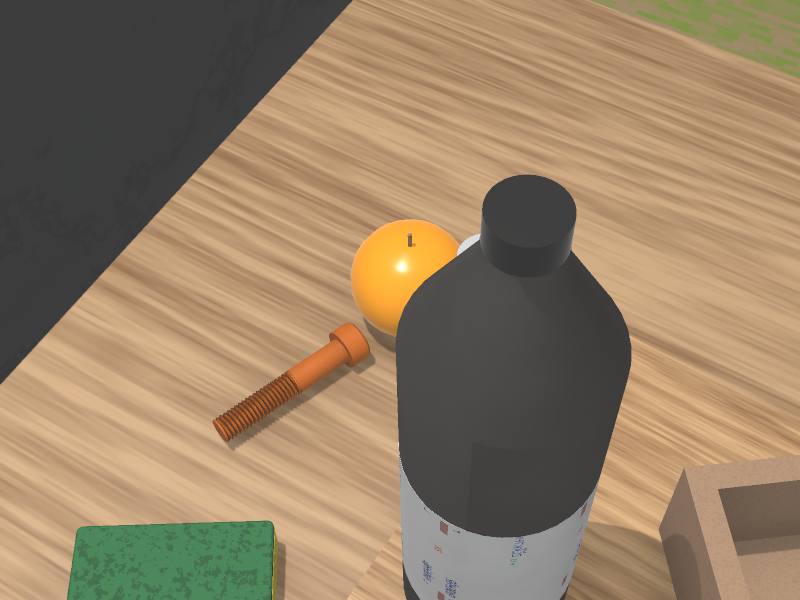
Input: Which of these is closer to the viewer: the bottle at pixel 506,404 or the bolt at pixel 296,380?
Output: the bottle
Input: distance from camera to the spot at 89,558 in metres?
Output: 0.605 metres
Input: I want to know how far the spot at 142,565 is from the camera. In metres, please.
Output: 0.603 metres
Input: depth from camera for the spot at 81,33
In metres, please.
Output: 0.688 metres
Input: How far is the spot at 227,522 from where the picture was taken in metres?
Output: 0.616 metres
